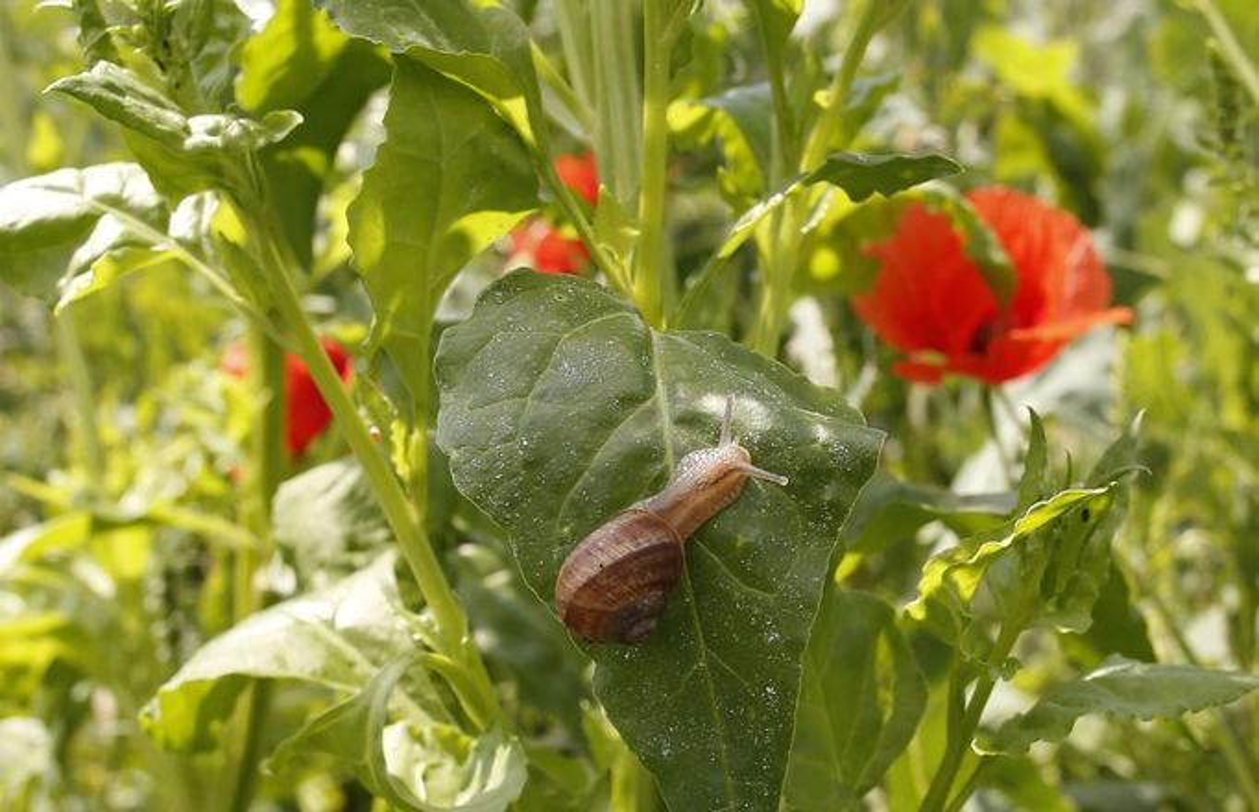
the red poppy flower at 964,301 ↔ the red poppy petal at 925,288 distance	13 millimetres
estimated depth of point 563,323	472 millimetres
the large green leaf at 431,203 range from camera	522 millimetres
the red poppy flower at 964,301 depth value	700 millimetres
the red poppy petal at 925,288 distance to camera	695 millimetres
